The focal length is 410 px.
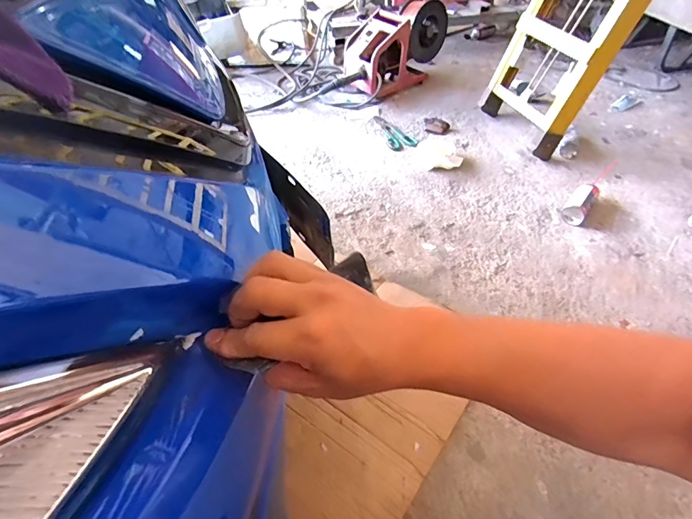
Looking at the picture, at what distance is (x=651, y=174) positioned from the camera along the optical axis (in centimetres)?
146.1

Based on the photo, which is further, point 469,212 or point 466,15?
point 466,15

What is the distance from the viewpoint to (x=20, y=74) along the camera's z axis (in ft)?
0.58

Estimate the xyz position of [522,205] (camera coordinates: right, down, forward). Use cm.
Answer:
(58.5, -17.7, 135.0)

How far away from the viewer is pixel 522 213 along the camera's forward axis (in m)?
1.31

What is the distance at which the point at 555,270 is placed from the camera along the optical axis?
3.706ft

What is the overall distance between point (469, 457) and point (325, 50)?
213.0 centimetres

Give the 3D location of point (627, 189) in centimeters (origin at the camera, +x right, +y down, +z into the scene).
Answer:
(95.6, -23.7, 138.7)

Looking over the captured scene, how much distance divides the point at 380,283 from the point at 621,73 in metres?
2.02

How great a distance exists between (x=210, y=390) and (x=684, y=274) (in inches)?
51.34

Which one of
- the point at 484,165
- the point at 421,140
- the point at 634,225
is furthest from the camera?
the point at 421,140

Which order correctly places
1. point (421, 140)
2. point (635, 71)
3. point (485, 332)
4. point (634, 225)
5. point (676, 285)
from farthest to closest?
point (635, 71), point (421, 140), point (634, 225), point (676, 285), point (485, 332)

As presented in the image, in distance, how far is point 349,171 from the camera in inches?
58.86

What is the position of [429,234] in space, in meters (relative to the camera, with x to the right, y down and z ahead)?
(0.253, -0.077, 1.241)

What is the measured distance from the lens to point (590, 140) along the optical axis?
160.8cm

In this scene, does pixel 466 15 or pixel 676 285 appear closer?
pixel 676 285

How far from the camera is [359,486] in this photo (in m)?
0.73

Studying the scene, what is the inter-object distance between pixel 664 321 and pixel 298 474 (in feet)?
3.05

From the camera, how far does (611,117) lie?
179.0cm

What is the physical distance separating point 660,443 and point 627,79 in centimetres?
246.8

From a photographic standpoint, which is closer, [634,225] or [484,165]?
[634,225]

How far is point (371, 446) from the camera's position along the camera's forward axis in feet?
2.58

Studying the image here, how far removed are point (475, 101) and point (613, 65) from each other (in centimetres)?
93.8
